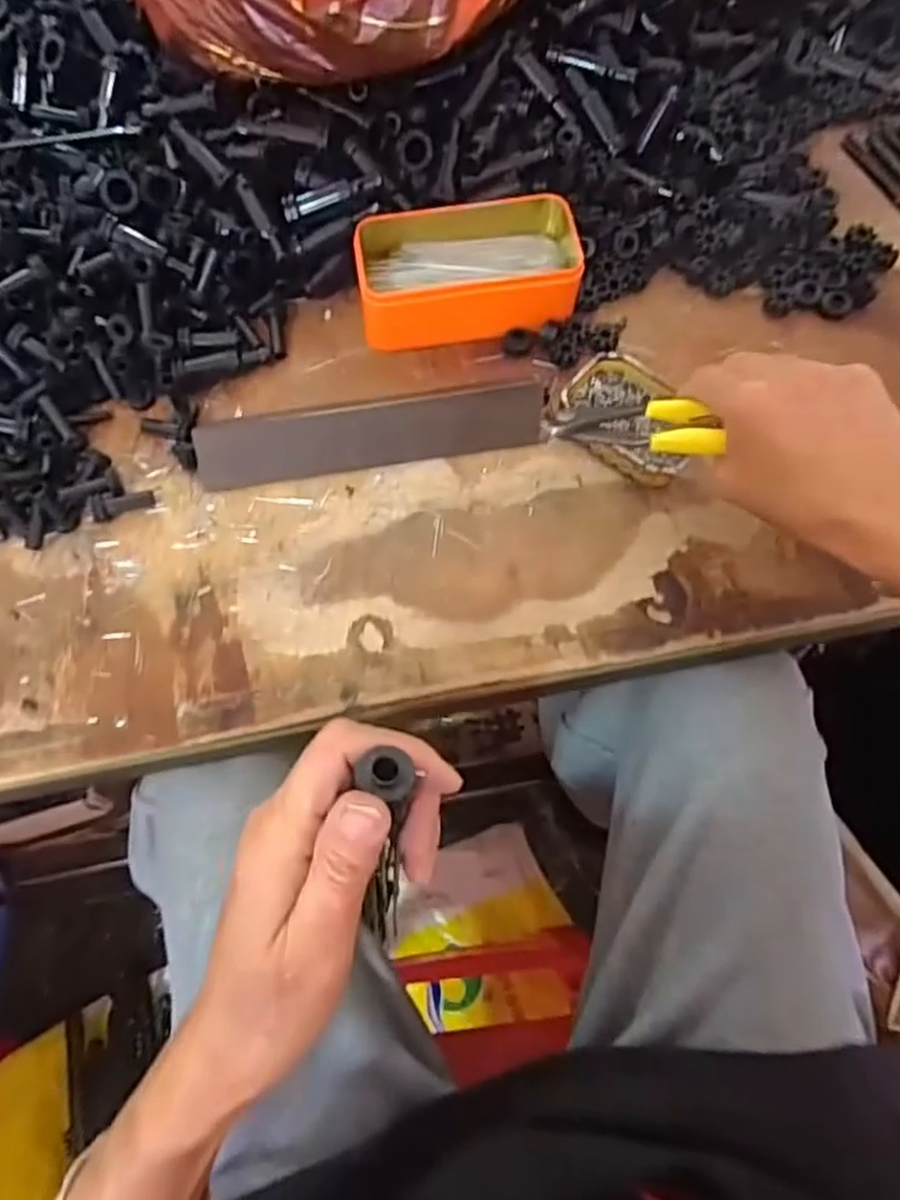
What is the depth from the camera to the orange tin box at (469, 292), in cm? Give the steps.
Opposite edges: (358, 291), (585, 261)
Actual span parallel to the image plane ≈ 15.6 cm
Apparent span = √((585 - 358)² + (291 - 261)²) = 229 px
Focal length ≈ 720 px
Distance from the camera = focal length · actual span / apparent span = 720 · 15.6 / 229 = 49.0 cm
